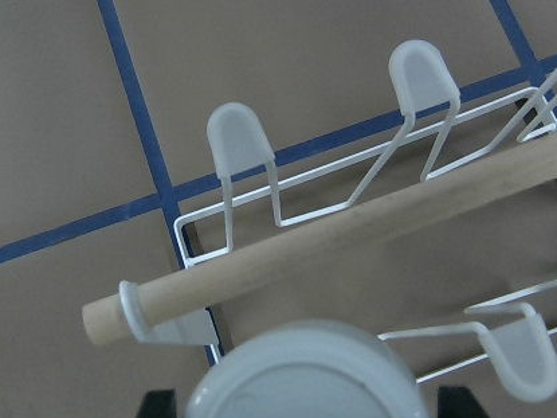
For this image, determine the depth of the spot at pixel 11,215. Answer: 0.380 m.
Give me the range from the camera to the spot at pixel 360,65. Answer: 0.387 m.
depth of the spot at pixel 377,131 Answer: 0.378 m.
Of the two, the spot at pixel 357,312 and the spot at pixel 479,163, which one is farther back? Answer: The spot at pixel 357,312.
Compute the depth of the spot at pixel 479,101 in camera coordinates. Answer: 0.378 m.
distance camera the spot at pixel 465,360 Answer: 0.344 m.
I need the actual distance from the spot at pixel 479,163 to the spot at pixel 479,101, not the on-screen one. Answer: 0.203 m.
